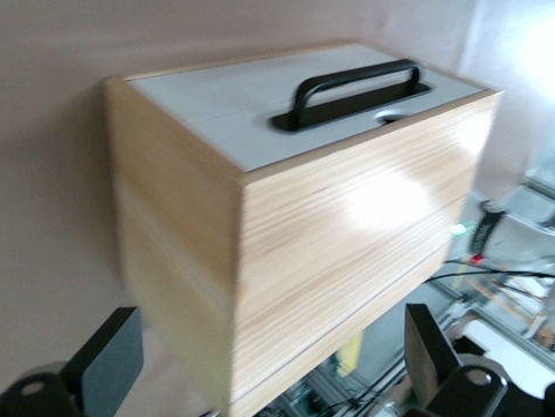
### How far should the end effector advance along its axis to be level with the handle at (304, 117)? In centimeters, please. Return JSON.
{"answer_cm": 19.3}

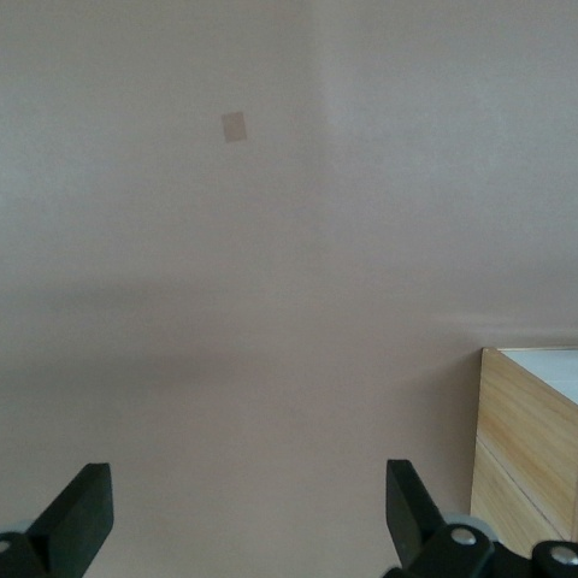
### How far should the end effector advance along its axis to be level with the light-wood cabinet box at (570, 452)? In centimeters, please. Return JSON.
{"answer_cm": 22.1}

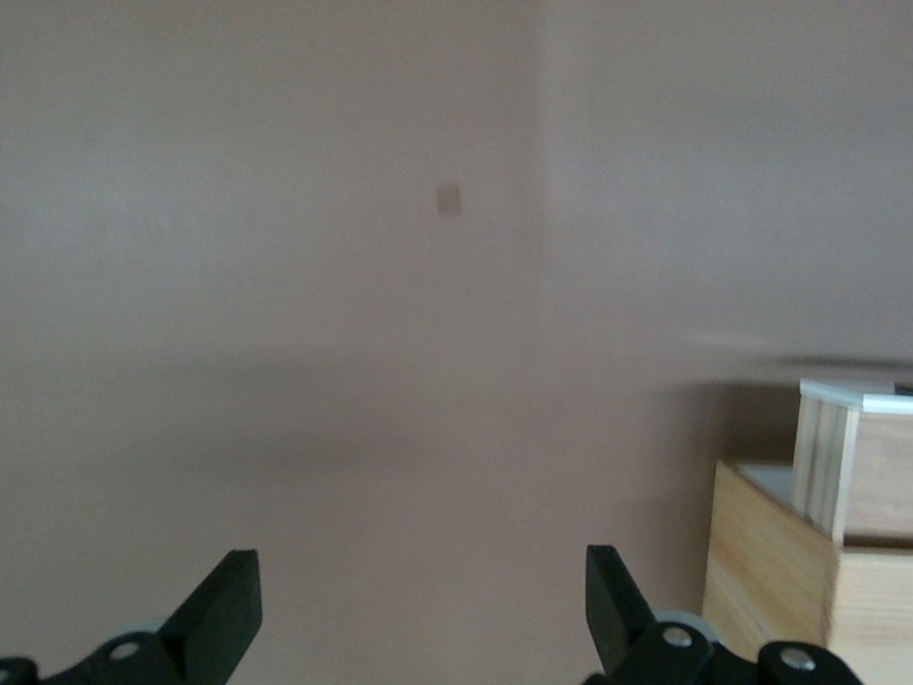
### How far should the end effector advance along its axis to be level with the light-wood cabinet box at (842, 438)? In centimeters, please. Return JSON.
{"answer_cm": 24.3}

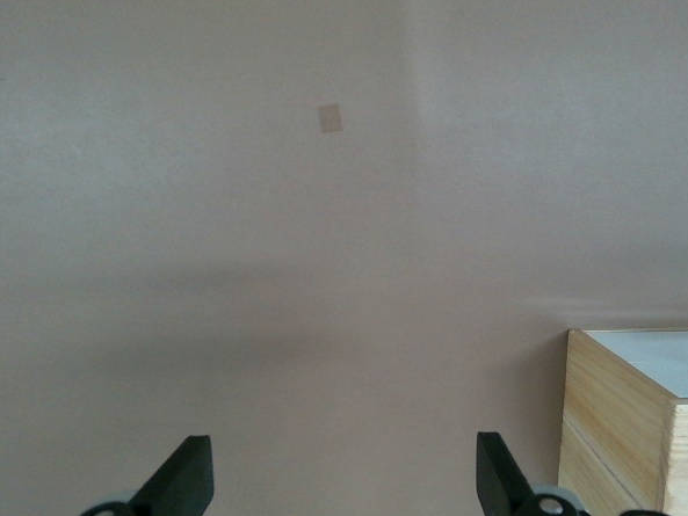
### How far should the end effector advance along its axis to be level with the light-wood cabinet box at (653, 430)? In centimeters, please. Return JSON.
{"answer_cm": 22.0}

